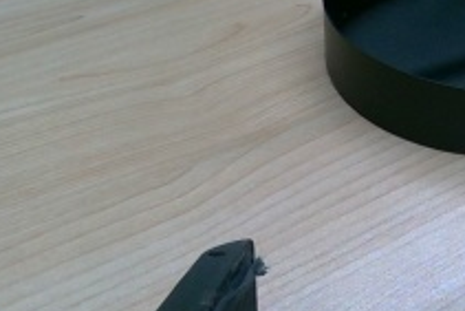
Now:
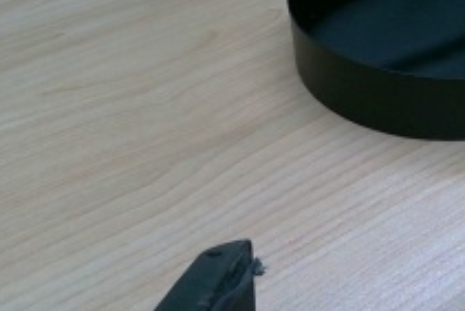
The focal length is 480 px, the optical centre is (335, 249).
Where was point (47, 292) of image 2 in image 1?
[59, 293]
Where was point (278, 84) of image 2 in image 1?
[307, 85]
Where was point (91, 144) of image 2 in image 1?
[110, 136]
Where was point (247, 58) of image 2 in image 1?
[275, 54]
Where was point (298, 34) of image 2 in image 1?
[331, 32]
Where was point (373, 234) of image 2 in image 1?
[404, 253]
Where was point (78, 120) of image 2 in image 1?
[96, 109]
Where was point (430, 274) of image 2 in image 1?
[464, 300]
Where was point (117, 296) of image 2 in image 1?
[133, 303]
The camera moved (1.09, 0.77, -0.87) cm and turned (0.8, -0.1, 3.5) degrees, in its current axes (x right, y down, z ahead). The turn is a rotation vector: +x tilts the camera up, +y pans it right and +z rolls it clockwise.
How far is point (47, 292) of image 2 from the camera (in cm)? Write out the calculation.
Match in image 1: (59, 293)
Lens distortion: small
With the camera's turn undone = (59, 293) rotated by (-0.8, 0.1, -3.5) degrees = (63, 316)
Disparity in y = 316 - 292 = 24 px
Pixels from centre = 316 - 249 = 67 px
Depth = (focal length * move down - pixels from centre * move ahead) / disparity = (480 * 0.77 - 67 * (-0.87)) / 24 = (369.6 - (-58.29)) / 24 = 427.89 / 24 = 17.8 cm
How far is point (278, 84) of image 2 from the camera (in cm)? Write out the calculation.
Match in image 1: (307, 85)
Lens distortion: small
With the camera's turn undone = (307, 85) rotated by (-0.8, 0.1, -3.5) degrees = (298, 94)
Disparity in x = 298 - 278 = 20 px
Pixels from centre = 298 - 335 = -37 px
Depth = (focal length * move right - pixels from centre * move ahead) / disparity = (480 * 1.09 - (-37) * (-0.87)) / 20 = (523.2 - 32.19) / 20 = 491.01 / 20 = 24.6 cm
